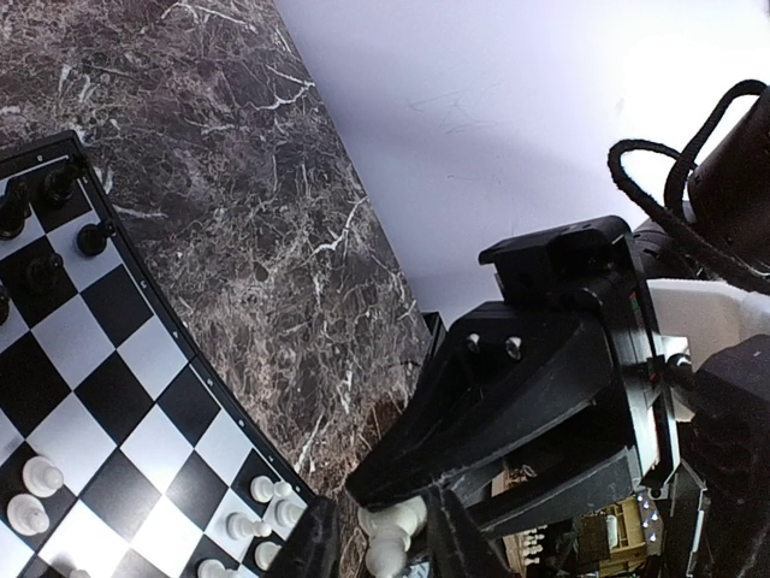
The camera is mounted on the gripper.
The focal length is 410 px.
offset fingertips→the white pawn located at column 43, row 478, gripper frame, all three axes
In centimeters, please.
=> 12.7 to the left, 2.2 down, 0.8 forward
The white chessman located at column 242, row 529 — how far ahead of the fingertips along the approach axis? In centimeters, please. Leave out the unit.
=> 5.6
My fingers vs the board located at column 111, row 391: how far apart, left to right? In centimeters, please.
=> 12.2 to the left
how much sideways and how much vertical for the gripper to target the white chessman located at column 242, row 529
In centimeters, please.
=> 7.3 to the left, 10.4 down
How far forward, along the gripper's axis, is the board located at column 111, row 391 from the tips of the jaws? In centimeters, please. Leave out the unit.
=> 6.1
